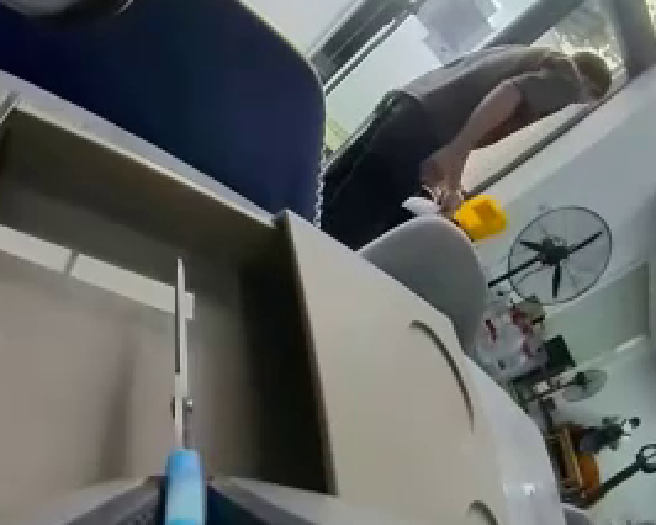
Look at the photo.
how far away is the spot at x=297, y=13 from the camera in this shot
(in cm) 202.4 cm.
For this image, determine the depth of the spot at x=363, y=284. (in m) 0.207 m.
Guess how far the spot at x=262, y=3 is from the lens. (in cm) 192.9 cm.
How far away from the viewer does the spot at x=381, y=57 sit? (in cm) 231.0 cm.
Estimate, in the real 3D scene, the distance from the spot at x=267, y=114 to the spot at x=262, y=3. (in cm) 217.5 cm.
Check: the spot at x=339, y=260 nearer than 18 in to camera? Yes.
